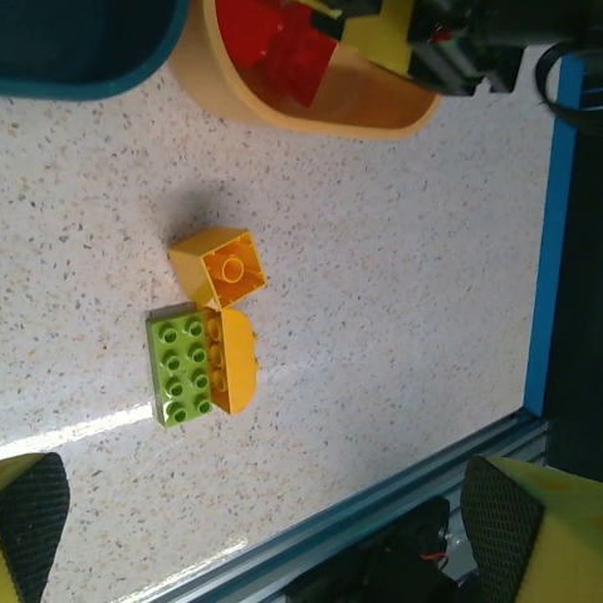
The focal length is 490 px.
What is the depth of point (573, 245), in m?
0.552
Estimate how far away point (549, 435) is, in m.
0.604
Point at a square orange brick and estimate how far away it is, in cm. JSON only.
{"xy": [219, 268], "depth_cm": 24.8}
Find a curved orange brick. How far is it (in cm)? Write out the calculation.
Pixel: (235, 364)
Opposite edges: (209, 363), (255, 359)
Apparent span = √((255 - 209)² + (363 - 359)²) = 46 px
Real span ≈ 2.8 cm
Distance from the camera = focal length × real span / apparent span = 490 × 2.8 / 46 = 29.8 cm
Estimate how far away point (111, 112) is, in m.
0.242
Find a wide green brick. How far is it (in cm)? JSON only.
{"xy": [180, 368], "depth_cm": 27.5}
